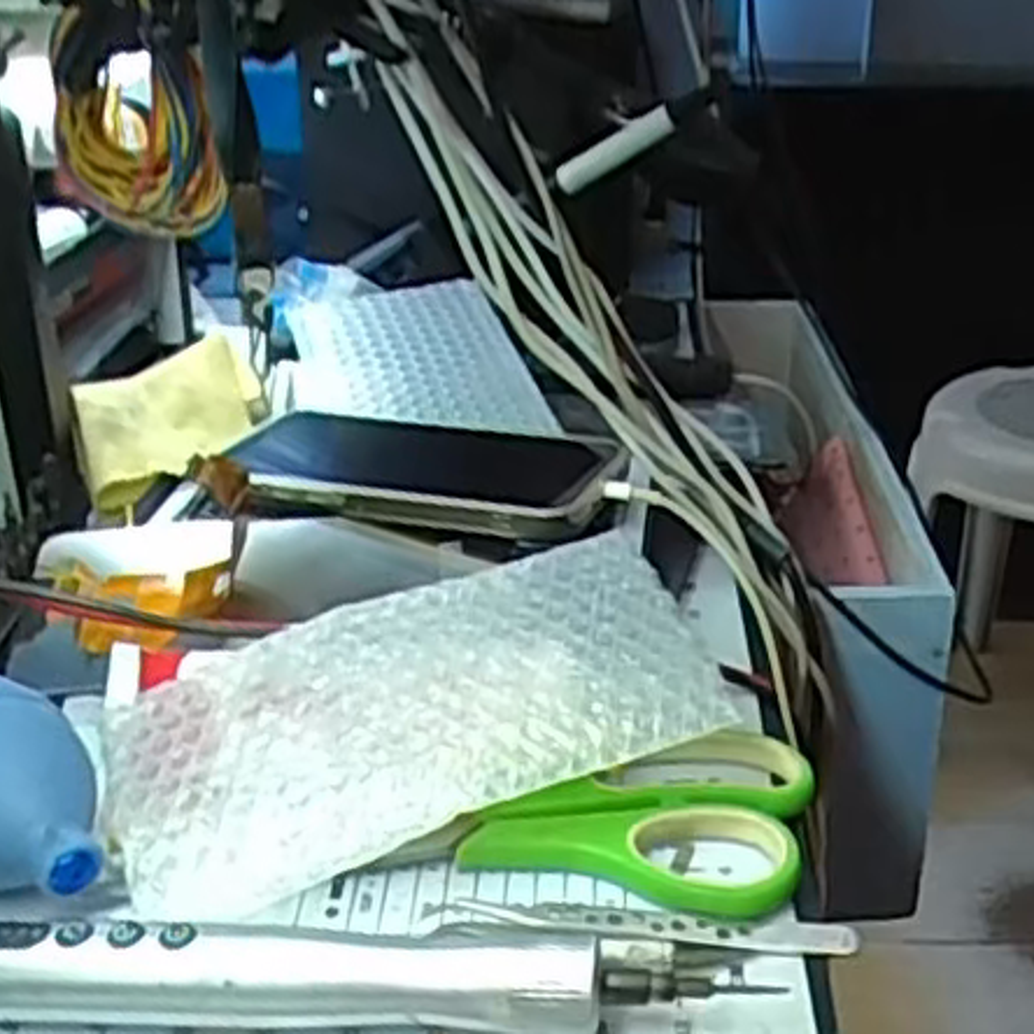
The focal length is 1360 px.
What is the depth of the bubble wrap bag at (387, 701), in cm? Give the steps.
Endpoints: (108, 835), (682, 608)
Actual span ≈ 17.3 cm
Apparent span = √((682 - 108)² + (835 - 608)²) = 617 px
Distance = focal length × actual span / apparent span = 1360 × 17.3 / 617 = 38.1 cm
